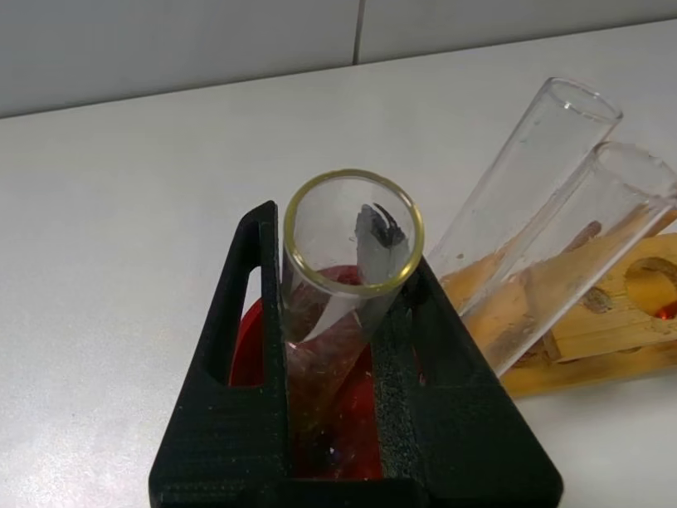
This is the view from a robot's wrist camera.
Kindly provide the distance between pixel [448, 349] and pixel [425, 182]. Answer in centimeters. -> ~22.4 cm
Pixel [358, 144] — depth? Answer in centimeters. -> ~31.9 cm
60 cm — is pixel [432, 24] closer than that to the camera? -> yes
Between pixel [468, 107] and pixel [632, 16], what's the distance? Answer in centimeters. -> ~13.6 cm
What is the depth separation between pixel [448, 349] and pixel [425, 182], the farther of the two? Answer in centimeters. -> ~21.5 cm
